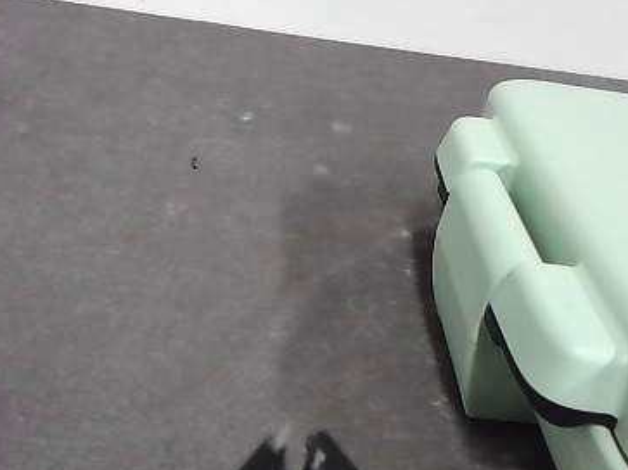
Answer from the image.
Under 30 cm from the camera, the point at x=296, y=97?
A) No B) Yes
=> A
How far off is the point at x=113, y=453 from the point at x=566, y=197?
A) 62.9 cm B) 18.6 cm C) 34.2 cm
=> B
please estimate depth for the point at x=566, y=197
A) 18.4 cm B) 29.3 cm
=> B
